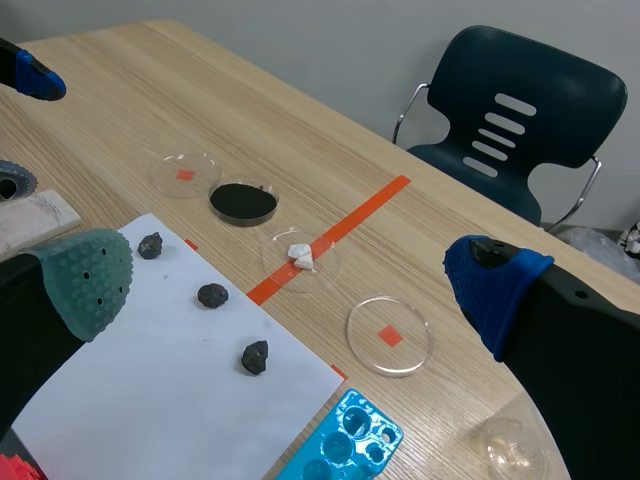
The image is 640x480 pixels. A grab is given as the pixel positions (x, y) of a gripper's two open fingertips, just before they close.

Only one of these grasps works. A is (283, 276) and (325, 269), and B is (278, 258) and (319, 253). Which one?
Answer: B

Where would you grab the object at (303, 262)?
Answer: [[278, 254], [322, 263]]

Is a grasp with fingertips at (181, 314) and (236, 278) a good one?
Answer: Yes

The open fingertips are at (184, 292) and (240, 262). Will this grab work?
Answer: No

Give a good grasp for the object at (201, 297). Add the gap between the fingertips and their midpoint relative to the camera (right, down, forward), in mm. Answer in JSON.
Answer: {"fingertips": [[189, 321], [234, 277]], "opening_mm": 67, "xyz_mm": [-114, 61, 396]}

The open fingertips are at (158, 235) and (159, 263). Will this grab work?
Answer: Yes

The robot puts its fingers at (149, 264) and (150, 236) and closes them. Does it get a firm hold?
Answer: Yes

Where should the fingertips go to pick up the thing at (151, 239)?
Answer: [[139, 238], [165, 263]]

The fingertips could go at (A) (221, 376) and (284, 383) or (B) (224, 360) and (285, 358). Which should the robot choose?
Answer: B

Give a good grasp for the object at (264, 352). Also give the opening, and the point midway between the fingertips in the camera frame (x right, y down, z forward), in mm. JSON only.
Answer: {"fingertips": [[231, 358], [279, 360]], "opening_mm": 44, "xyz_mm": [-65, 113, 361]}

